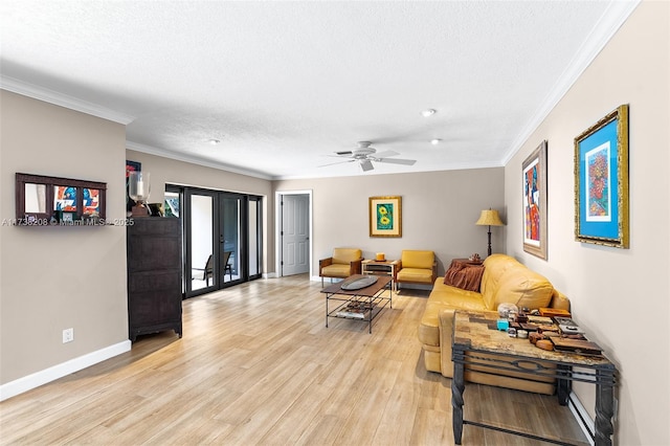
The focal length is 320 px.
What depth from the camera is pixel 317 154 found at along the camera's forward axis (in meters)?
5.14

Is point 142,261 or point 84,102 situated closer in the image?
point 84,102

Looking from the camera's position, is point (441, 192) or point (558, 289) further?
point (441, 192)

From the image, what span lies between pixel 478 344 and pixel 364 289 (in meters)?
2.32

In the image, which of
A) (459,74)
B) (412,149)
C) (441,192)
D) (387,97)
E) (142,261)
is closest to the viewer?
(459,74)

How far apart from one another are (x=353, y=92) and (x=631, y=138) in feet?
6.23

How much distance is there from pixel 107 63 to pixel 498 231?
5959 millimetres

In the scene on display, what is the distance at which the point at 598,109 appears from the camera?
1906 mm

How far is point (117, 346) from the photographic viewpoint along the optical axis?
3254mm

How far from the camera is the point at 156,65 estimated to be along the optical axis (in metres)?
2.26

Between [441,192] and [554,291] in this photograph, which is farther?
[441,192]

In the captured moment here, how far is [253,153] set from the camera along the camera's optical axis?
507 cm

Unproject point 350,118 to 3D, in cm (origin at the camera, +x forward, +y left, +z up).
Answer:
(343, -16, 113)

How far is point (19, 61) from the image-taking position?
86.6 inches

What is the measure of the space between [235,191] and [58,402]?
4.55 metres

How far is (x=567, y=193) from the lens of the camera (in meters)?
2.39

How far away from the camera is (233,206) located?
6.67 m

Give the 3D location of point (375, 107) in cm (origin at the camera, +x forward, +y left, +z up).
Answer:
(310, -39, 113)

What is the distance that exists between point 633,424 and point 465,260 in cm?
414

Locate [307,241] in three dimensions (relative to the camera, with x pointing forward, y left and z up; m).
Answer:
(8.43, 0.74, -0.49)

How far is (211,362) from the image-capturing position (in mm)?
3098

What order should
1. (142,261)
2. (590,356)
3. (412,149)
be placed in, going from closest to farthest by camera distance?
(590,356), (142,261), (412,149)

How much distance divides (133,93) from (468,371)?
3722 millimetres
